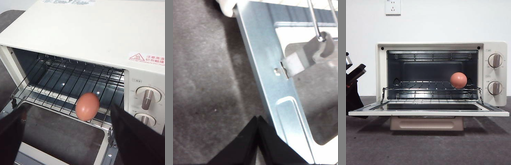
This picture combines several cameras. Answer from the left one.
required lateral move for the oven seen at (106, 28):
right
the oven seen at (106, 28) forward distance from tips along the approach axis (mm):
251
